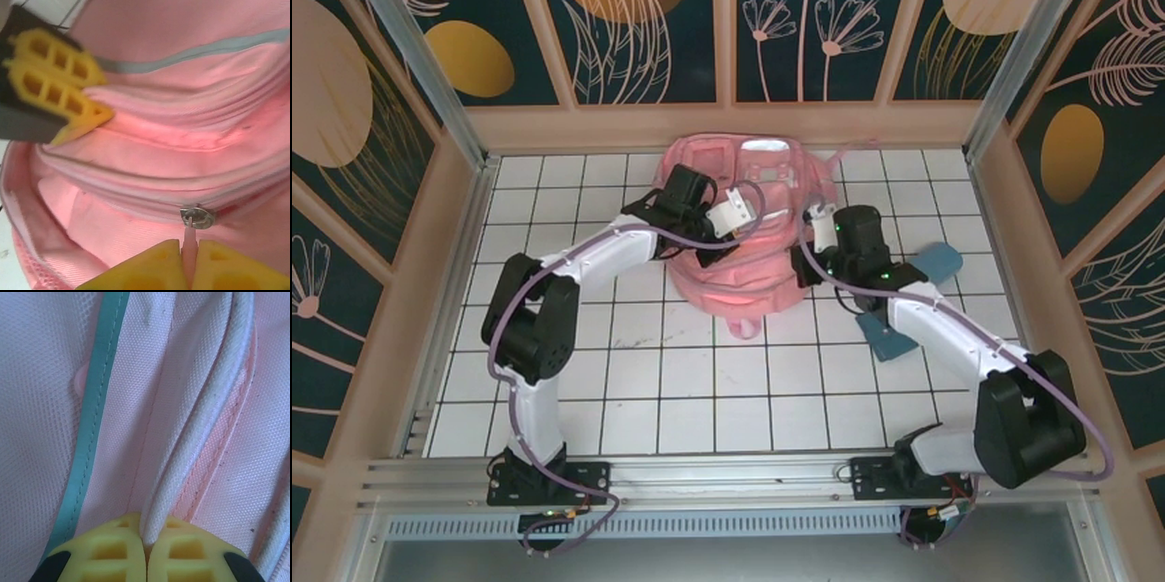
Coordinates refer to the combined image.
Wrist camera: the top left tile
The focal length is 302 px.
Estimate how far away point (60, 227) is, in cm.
19.2
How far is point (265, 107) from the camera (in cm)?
14.7
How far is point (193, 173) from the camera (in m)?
0.15
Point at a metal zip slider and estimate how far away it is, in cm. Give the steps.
Pixel: (197, 216)
Endpoints: (181, 218), (215, 218)
Size in pixels = 215 - 181 = 34 px
True size ≈ 1.6 cm
Distance from the camera = focal length · true size / size in pixels = 302 · 1.6 / 34 = 14.2 cm
